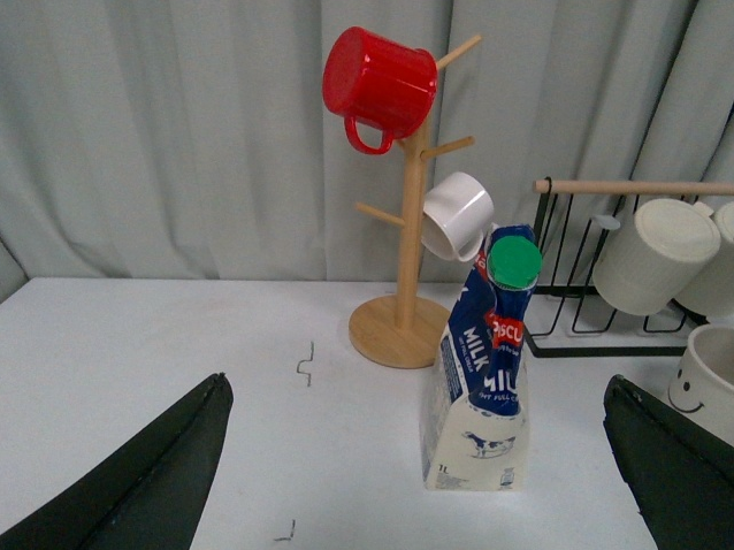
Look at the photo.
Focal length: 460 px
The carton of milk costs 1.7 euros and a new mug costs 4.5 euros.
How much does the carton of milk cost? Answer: The carton of milk costs 1.7 euros.
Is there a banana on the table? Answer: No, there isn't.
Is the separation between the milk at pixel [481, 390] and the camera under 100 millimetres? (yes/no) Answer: no
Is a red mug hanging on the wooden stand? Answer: Yes, it is.
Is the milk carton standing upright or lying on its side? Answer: The milk carton is standing upright.
